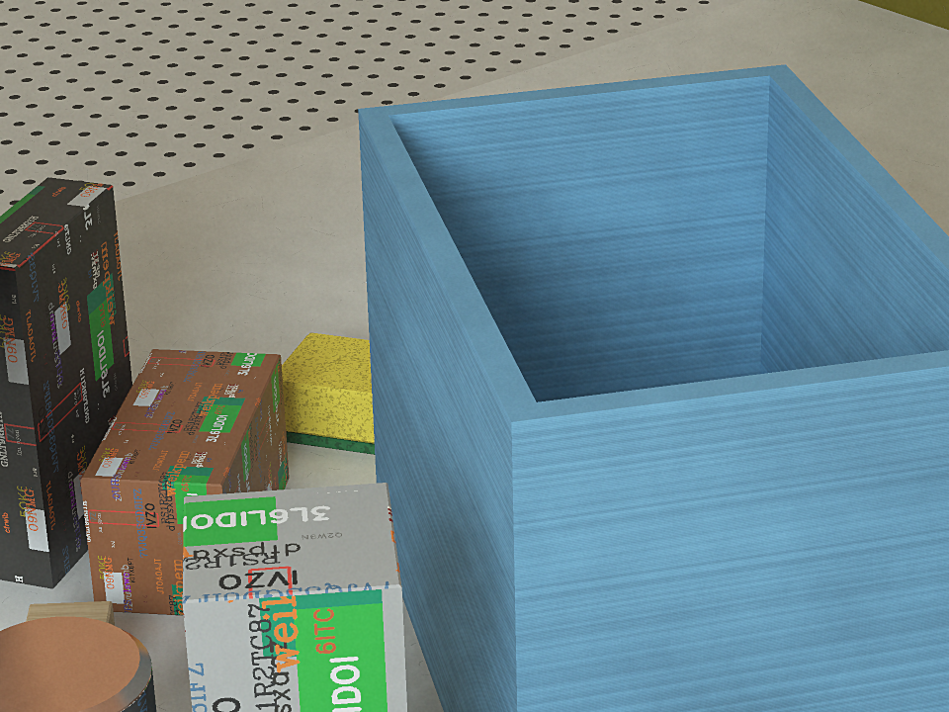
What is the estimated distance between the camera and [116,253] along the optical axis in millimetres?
1191

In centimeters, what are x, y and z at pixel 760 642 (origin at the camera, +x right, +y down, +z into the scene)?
(10.5, 10.5, 91.7)

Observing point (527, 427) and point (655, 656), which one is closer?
point (527, 427)

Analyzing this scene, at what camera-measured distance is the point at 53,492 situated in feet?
3.81

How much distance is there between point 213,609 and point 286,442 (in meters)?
0.44

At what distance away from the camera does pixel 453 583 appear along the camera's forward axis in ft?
3.33

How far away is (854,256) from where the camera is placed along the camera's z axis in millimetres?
1054

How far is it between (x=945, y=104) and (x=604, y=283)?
600 millimetres

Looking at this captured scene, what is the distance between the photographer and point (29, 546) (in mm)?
1167

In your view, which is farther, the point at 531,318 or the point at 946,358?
the point at 531,318

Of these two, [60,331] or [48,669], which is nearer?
[48,669]

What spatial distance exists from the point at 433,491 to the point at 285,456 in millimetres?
228

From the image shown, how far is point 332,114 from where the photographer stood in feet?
13.26

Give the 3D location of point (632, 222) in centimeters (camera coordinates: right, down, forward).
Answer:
(7.3, -6.2, 115.6)

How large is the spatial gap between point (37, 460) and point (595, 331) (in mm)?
266

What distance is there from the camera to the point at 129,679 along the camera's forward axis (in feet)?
3.00

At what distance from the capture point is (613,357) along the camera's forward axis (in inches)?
46.68
